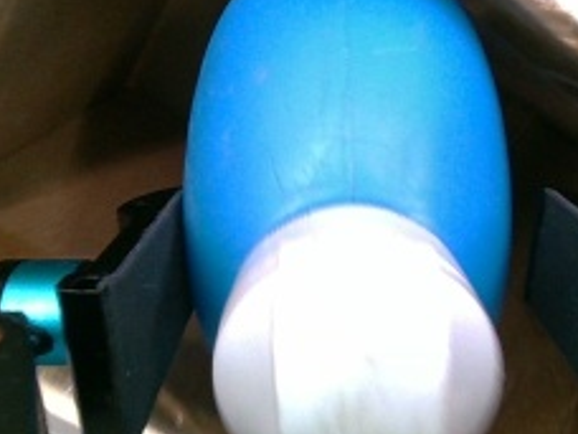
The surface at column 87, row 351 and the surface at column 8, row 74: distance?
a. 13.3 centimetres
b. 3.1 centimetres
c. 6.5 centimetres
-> c.
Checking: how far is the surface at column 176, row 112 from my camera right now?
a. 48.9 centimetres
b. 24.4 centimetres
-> b.
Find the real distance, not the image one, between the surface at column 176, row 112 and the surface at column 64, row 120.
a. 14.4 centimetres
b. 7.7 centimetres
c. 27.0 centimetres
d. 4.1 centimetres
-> b.
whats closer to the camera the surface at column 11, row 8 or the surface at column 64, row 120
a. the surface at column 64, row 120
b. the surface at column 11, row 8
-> b.
